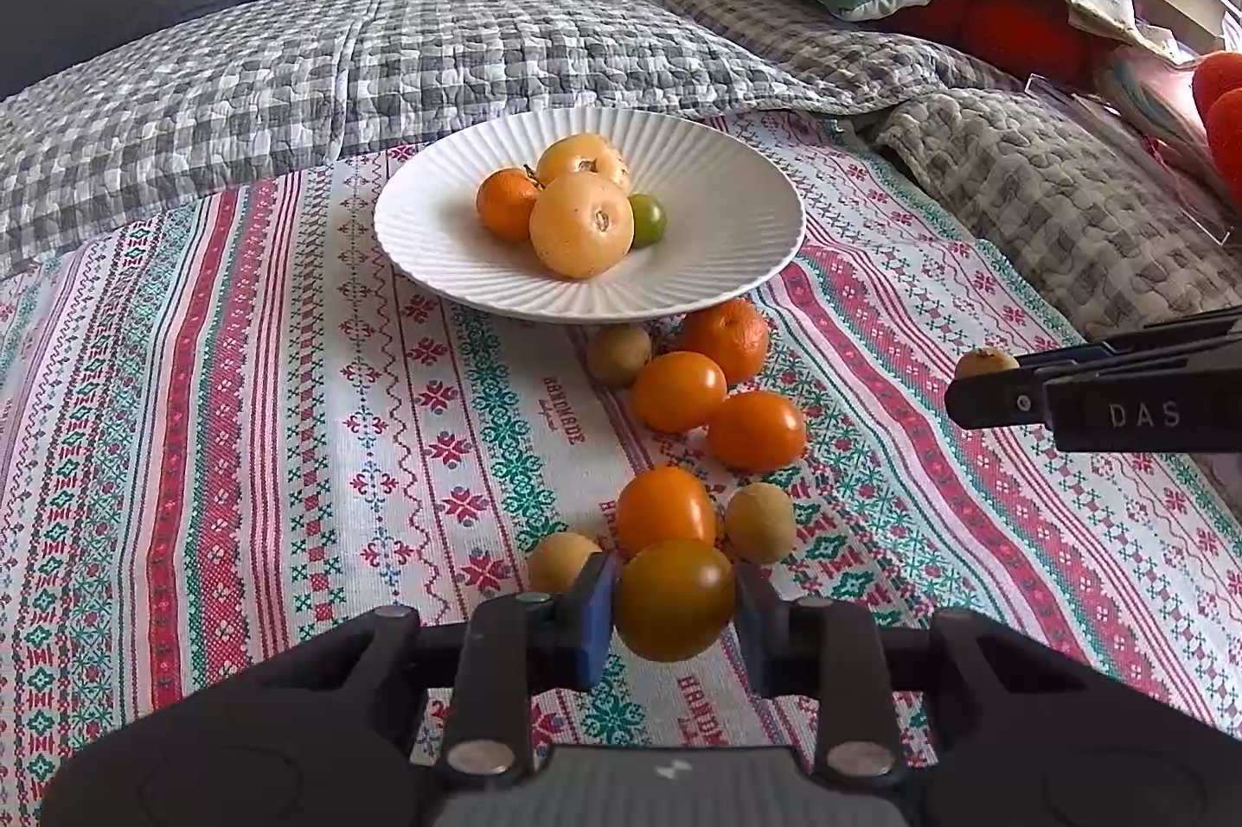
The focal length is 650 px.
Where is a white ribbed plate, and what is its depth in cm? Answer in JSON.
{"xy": [737, 219], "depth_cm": 32.3}
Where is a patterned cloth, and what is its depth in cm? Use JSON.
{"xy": [252, 437], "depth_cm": 22.4}
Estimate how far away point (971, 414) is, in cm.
18.0
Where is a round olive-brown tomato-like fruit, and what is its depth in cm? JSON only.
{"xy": [675, 597], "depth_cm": 13.6}
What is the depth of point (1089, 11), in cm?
45.1
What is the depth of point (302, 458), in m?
0.222
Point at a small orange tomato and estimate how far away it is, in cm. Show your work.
Location: (757, 429)
Opposite edges: (707, 431), (805, 431)
Size in pixels = 805 - 707 = 98 px
True size ~ 3.7 cm
Distance = focal length * true size / size in pixels = 650 * 3.7 / 98 = 24.5 cm
